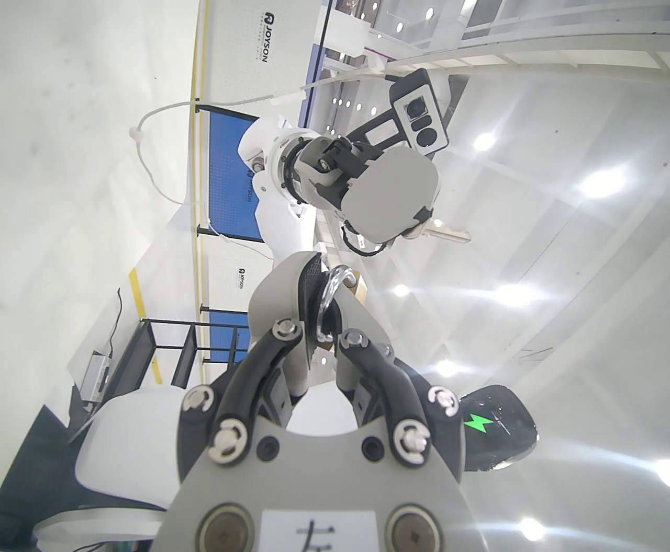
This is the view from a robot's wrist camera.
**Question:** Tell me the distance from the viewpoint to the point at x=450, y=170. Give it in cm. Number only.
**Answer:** 556.9

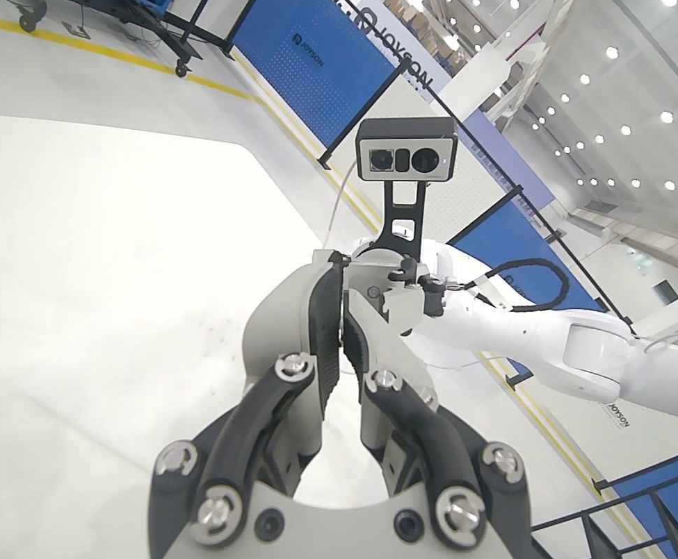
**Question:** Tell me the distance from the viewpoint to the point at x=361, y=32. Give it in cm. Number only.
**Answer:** 281.1

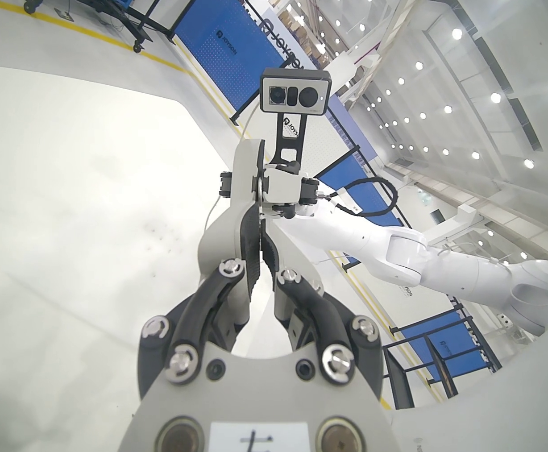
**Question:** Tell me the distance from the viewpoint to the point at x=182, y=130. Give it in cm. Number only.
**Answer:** 55.8

